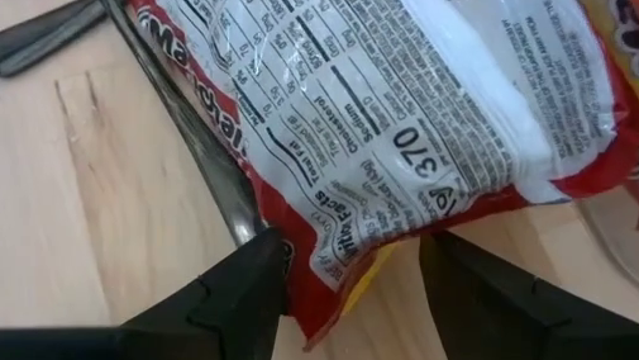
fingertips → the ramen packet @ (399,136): 3.5 centimetres
